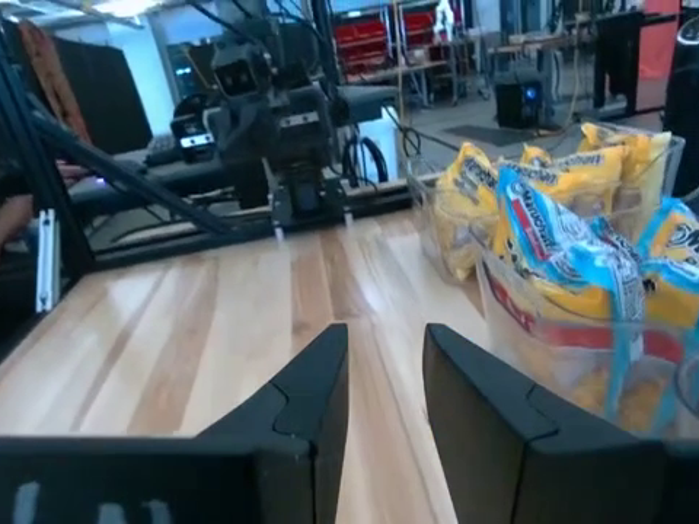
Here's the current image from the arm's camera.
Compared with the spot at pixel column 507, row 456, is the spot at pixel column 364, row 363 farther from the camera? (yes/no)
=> Yes.
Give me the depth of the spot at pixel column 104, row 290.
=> 603 millimeters.
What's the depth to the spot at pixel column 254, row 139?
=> 525 millimeters.
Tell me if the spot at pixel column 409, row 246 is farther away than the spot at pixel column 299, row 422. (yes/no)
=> Yes.
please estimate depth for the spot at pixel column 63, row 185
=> 657 millimeters.
